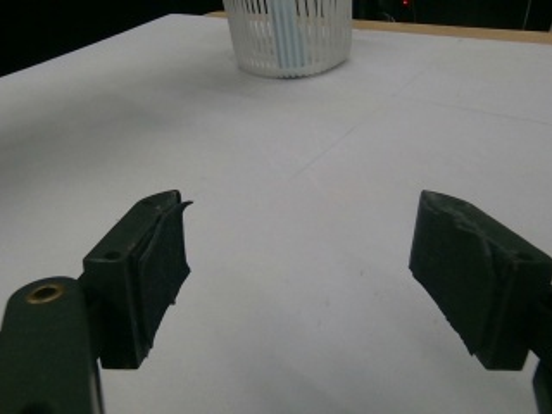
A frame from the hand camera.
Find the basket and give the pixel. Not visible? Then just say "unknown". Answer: (288, 26)
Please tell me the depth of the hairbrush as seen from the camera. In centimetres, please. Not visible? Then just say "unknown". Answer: unknown
